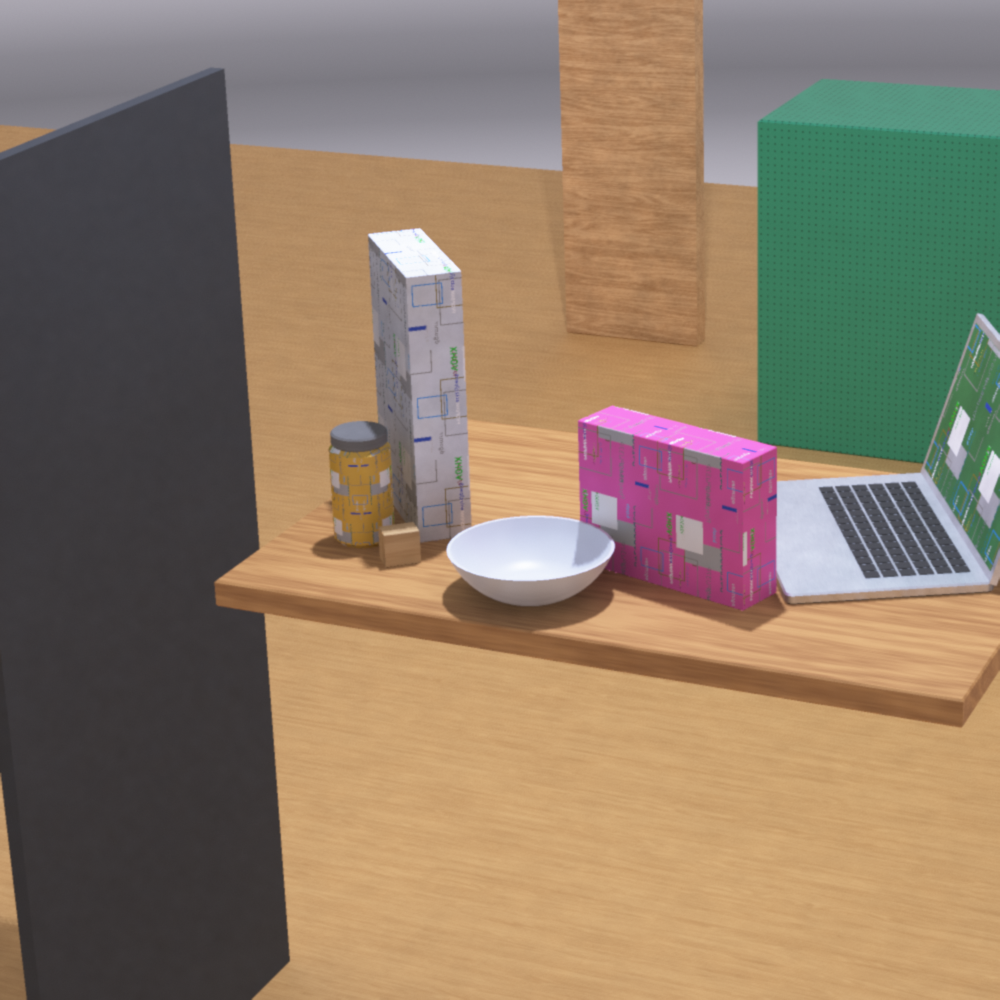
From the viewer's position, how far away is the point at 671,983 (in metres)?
3.635

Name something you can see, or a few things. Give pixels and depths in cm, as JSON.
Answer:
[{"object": "laptop", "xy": [906, 513], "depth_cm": 290.0}, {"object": "bowl", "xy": [531, 558], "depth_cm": 281.6}]

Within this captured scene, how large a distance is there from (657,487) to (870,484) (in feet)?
1.187

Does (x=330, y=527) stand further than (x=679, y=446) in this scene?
Yes

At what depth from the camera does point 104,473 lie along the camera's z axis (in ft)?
10.252

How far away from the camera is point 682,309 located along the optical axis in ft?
20.375

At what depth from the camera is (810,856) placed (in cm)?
395.1

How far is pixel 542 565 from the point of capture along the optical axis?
281.0 centimetres

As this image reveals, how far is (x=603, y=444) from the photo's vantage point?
2.760 m

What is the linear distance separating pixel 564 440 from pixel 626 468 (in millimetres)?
445

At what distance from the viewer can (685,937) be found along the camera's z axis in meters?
3.747

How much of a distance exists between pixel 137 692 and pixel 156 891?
0.924ft

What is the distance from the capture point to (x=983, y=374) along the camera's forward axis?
288.0 cm

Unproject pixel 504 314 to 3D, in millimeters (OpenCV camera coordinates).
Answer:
(11, -460, 6522)

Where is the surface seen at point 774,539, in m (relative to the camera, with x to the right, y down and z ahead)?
(0.283, 0.041, 2.714)

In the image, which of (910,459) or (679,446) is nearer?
(679,446)

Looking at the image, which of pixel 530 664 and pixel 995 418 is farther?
pixel 530 664

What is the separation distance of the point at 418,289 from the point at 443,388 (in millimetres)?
116
